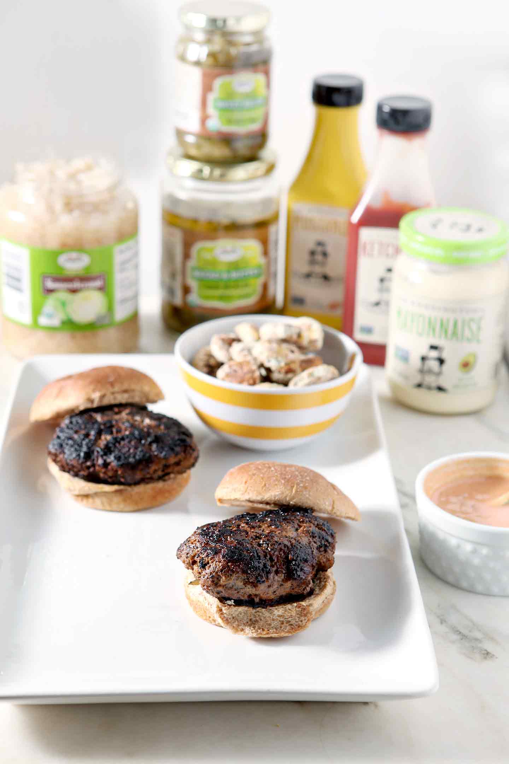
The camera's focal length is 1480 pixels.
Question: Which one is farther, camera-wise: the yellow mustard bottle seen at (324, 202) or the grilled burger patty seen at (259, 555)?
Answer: yellow mustard bottle

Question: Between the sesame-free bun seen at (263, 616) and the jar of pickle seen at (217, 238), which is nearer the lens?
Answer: sesame-free bun

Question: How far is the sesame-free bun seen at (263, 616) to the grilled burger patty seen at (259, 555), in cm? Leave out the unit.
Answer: 3.2

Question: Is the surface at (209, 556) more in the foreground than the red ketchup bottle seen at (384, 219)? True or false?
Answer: true

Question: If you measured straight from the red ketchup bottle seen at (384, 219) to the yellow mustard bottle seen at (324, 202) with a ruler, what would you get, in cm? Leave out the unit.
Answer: 5.8

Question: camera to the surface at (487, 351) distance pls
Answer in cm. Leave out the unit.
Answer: 102.6

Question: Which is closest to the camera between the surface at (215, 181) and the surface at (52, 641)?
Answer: surface at (52, 641)

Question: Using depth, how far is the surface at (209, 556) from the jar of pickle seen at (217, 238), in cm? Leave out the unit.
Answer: 35.2

